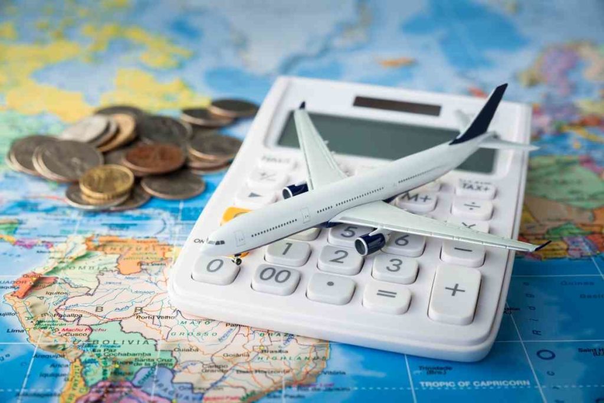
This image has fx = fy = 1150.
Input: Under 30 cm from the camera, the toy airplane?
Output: No
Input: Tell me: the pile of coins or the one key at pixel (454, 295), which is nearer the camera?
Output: The one key
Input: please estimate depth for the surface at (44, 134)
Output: 49.3 cm
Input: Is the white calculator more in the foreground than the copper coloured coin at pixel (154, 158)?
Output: Yes
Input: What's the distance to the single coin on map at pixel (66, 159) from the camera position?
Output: 46.1 cm
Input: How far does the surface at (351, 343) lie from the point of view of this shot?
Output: 36.4 cm
